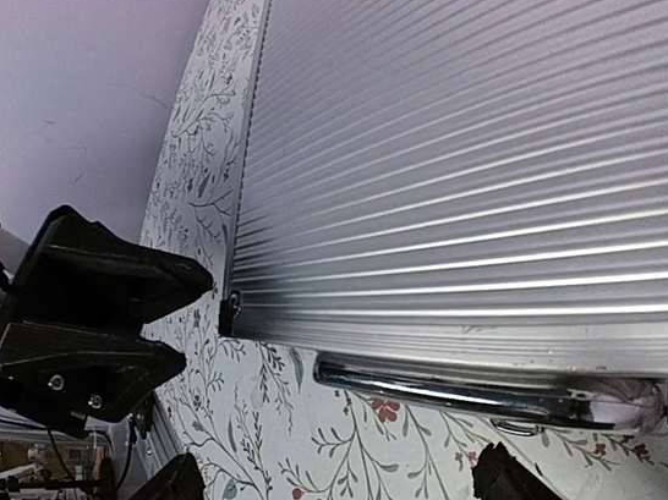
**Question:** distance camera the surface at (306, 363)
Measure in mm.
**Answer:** The depth is 221 mm.

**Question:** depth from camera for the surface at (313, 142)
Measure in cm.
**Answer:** I'd say 14 cm.

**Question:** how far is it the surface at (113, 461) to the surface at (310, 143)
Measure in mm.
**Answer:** approx 837 mm

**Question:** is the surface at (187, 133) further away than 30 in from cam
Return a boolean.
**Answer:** false

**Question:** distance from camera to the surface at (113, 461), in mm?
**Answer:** 684 mm from the camera.

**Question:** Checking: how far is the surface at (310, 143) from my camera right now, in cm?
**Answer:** Roughly 14 cm from the viewpoint.

